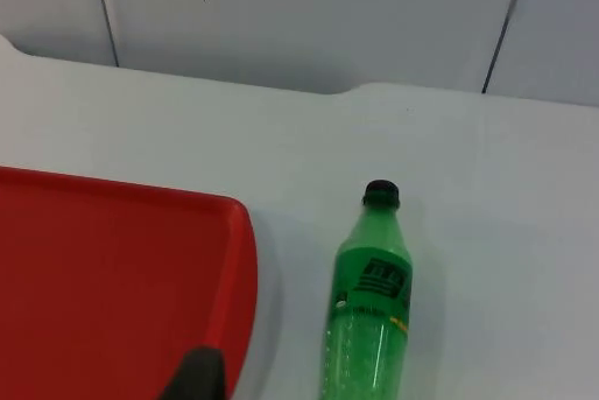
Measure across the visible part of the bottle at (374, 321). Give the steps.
True size ≈ 5.7 cm
Edges: (327, 318), (406, 324)
Size in pixels = √((406 - 327)² + (324 - 318)²) = 79 px
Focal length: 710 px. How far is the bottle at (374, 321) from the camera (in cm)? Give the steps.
Distance from the camera = focal length · true size / size in pixels = 710 · 5.7 / 79 = 51.2 cm
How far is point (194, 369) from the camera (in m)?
0.105
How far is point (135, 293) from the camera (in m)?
0.587
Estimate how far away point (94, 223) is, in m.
0.631
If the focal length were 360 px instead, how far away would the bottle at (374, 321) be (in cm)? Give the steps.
Distance from the camera = focal length · true size / size in pixels = 360 · 5.7 / 79 = 26.0 cm
